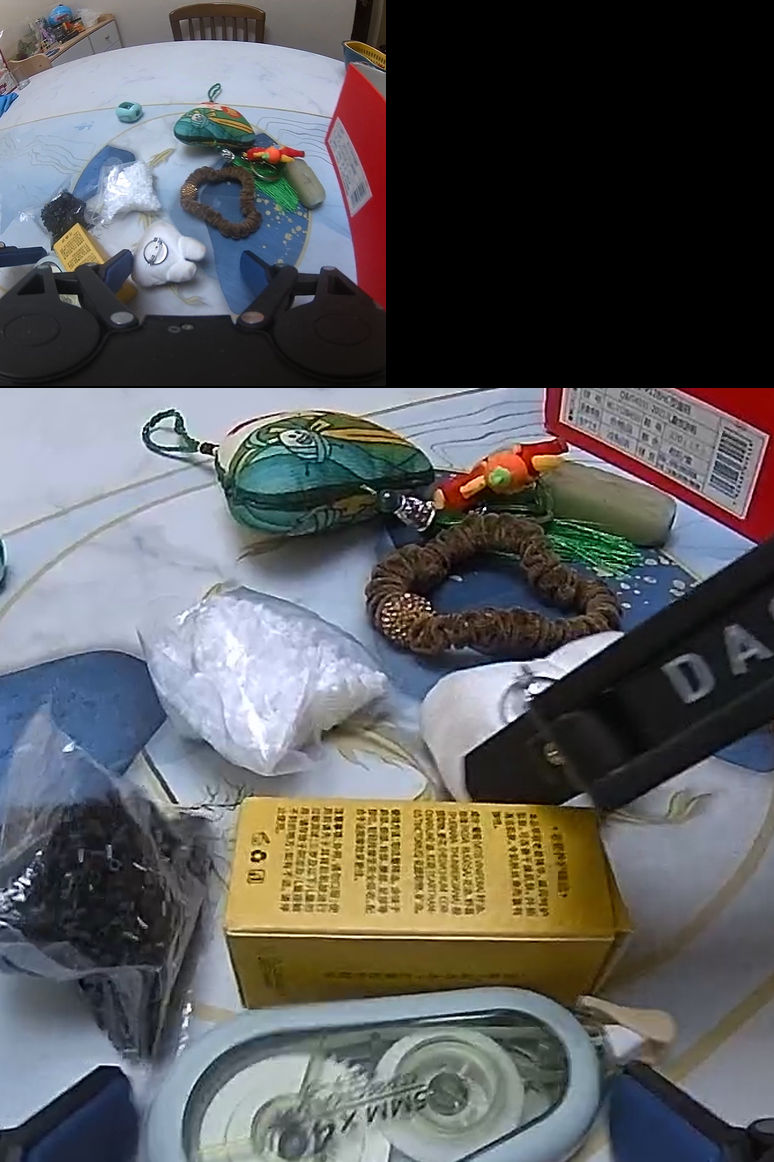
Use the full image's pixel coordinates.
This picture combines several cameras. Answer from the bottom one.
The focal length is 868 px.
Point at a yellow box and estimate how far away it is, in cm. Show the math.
Pixel: (415, 898)
Opposite edges: (225, 903), (624, 903)
Apparent size = 624 - 225 = 399 px
Real size ≈ 7.3 cm
Depth = focal length · real size / apparent size = 868 · 7.3 / 399 = 15.9 cm
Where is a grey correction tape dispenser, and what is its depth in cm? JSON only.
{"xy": [369, 1137], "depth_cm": 14.2}
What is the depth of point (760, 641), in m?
0.111
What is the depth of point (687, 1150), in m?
0.114
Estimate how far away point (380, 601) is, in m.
0.248
